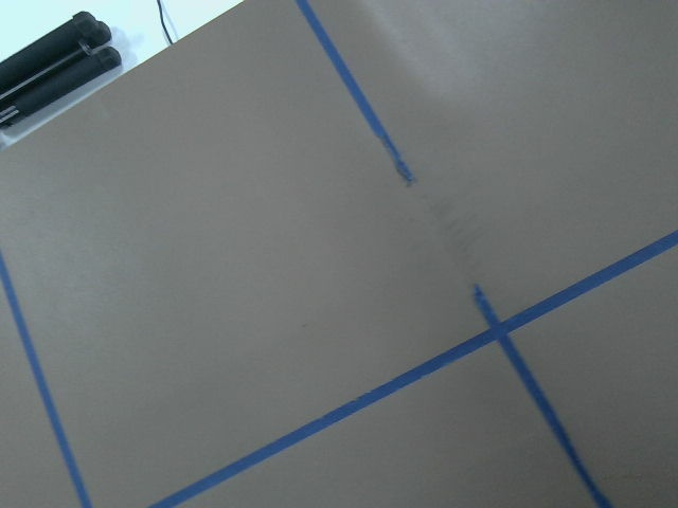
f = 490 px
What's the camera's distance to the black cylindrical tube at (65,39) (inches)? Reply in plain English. The image puts the black cylindrical tube at (65,39) at a depth of 23.5 inches.
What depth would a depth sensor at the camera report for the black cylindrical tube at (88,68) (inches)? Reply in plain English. The black cylindrical tube at (88,68) is at a depth of 24.2 inches.
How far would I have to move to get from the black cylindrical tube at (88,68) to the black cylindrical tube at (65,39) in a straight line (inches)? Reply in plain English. Taking depth into account, the black cylindrical tube at (88,68) and the black cylindrical tube at (65,39) are 1.5 inches apart.
